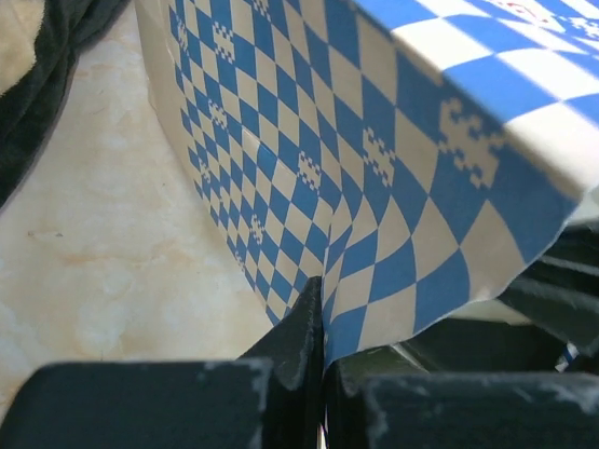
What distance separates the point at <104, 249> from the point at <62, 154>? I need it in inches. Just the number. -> 3
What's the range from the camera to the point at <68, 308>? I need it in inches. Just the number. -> 9
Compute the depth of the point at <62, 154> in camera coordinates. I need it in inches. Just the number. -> 11
